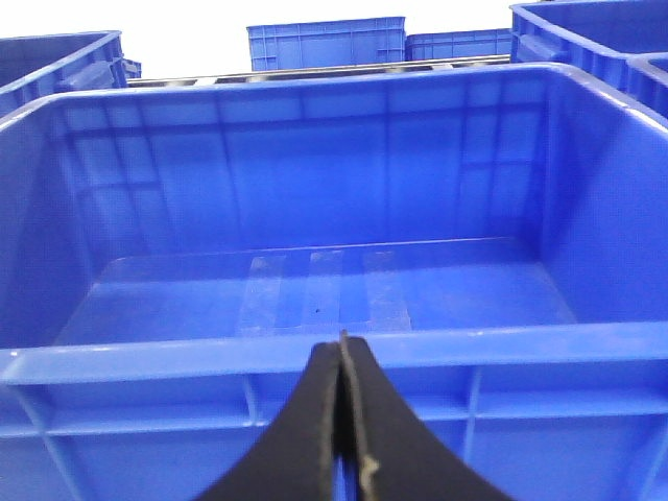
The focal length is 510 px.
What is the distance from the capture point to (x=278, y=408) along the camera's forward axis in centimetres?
15.8

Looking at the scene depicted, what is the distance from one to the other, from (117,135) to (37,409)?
326mm

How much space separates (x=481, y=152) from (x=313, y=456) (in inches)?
16.06

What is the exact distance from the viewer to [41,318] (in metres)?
0.385

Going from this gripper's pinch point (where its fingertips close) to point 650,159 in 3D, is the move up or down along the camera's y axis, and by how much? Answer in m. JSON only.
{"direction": "up", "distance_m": 0.076}

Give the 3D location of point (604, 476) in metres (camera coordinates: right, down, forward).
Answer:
(0.096, 0.083, 0.181)

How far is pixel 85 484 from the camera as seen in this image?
0.598ft

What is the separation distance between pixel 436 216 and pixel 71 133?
1.064 feet

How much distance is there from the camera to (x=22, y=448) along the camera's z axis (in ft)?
0.566

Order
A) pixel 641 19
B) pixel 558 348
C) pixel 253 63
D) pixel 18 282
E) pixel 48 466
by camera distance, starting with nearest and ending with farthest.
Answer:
pixel 558 348, pixel 48 466, pixel 18 282, pixel 641 19, pixel 253 63

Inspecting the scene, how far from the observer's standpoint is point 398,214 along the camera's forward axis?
47.3 centimetres

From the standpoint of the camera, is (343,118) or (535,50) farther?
(535,50)

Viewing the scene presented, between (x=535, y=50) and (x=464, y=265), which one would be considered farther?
(x=535, y=50)

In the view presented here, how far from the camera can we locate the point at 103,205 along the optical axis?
1.538 feet

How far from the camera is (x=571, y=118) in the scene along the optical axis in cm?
38.3

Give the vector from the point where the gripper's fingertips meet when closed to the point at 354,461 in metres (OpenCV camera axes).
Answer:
(0.001, 0.004, -0.032)

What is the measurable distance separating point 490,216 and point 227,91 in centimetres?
25.7

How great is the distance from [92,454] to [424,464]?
0.147m

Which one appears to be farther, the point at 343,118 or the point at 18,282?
the point at 343,118

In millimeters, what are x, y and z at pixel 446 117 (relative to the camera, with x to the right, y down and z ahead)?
(96, -100, 427)

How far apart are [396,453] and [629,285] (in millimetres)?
297

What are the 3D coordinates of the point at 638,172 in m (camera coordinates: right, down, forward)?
(0.178, -0.038, 0.301)

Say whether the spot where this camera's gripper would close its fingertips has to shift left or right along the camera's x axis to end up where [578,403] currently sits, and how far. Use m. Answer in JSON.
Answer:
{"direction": "right", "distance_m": 0.072}

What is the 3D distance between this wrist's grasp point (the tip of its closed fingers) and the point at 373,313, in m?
0.295

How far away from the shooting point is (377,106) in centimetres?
42.2

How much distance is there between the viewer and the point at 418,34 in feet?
5.495

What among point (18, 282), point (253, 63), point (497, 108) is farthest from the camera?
point (253, 63)
